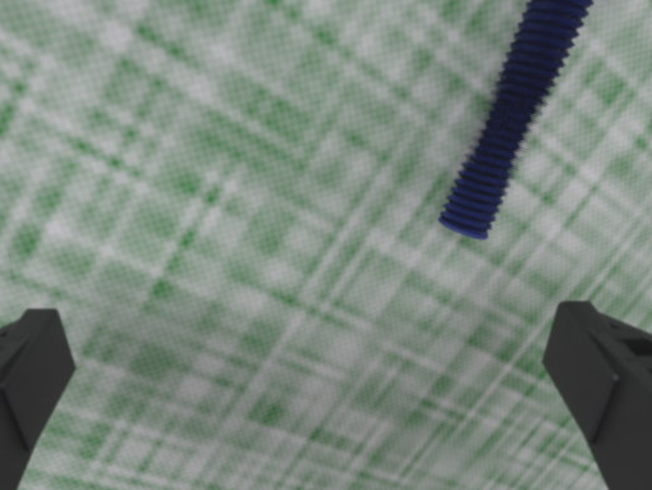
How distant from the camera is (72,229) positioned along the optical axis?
13.4 cm

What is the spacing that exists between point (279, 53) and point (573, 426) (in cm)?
19.9

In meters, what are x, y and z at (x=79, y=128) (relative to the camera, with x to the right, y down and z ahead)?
(-0.062, -0.029, 0.125)

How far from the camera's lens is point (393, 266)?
0.168 meters

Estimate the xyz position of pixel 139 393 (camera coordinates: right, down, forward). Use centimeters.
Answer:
(-5.9, 4.7, 16.0)

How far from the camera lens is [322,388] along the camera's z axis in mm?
180

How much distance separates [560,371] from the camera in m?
0.105

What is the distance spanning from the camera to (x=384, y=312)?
0.572ft

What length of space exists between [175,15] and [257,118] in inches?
1.25

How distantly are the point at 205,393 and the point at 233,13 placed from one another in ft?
0.378

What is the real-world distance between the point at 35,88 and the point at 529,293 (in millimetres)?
169

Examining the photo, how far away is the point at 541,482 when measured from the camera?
237 millimetres

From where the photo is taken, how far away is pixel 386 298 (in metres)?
0.172

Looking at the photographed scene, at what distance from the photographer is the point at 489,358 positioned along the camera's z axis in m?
0.197
